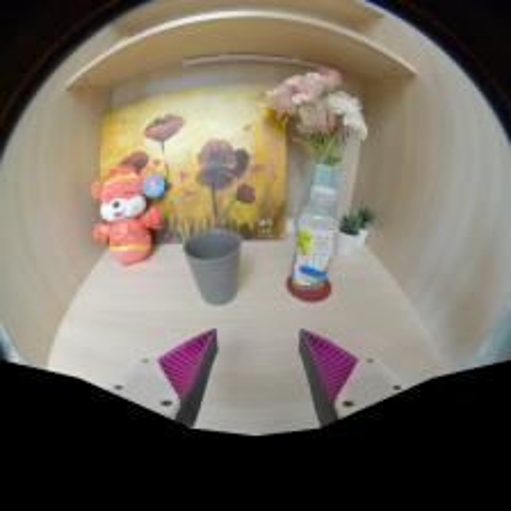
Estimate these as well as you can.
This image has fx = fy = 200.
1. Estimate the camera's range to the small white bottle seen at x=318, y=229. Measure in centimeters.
28.2
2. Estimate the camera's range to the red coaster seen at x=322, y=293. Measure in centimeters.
35.4
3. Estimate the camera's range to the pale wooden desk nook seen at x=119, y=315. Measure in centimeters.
28.6
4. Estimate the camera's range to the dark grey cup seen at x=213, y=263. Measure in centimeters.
26.0
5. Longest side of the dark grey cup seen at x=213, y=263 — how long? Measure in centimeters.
11.7
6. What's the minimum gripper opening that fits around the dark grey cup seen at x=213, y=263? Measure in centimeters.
6.9
